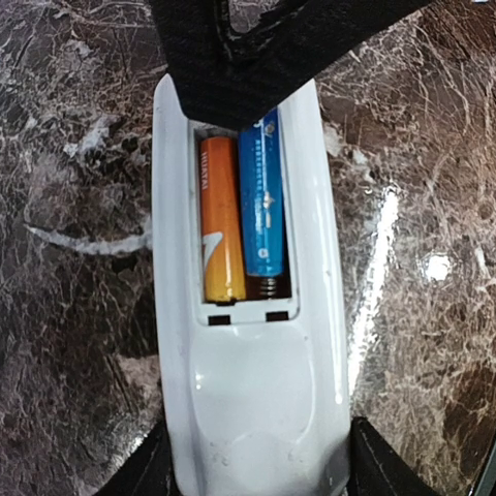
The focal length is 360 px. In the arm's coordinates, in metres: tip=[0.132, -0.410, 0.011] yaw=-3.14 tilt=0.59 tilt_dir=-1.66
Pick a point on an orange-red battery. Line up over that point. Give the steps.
Orange-red battery: pixel (220, 219)
Spot straight below the gripper: (263, 437)
Offset right in the picture ~ -0.010 m
Offset up in the picture ~ 0.059 m
Picture right, in the arm's axes = (cos(yaw), sin(yaw)) = (cos(-3.14), sin(-3.14)) = (-1.000, -0.002)
Picture up, in the arm's axes = (-sin(yaw), cos(yaw)) = (0.002, -1.000)
Move = offset right * picture right + offset up * picture up = -0.010 * (-1.000, -0.002) + 0.059 * (0.002, -1.000) = (0.010, -0.059) m
New position = tip + move = (0.132, -0.410) + (0.010, -0.059) = (0.142, -0.469) m
Length of the move = sqrt(0.010**2 + (-0.059)**2) = 0.060 m
Lined up to begin with (within 0.02 m)? 0.060 >= 0.02, so no
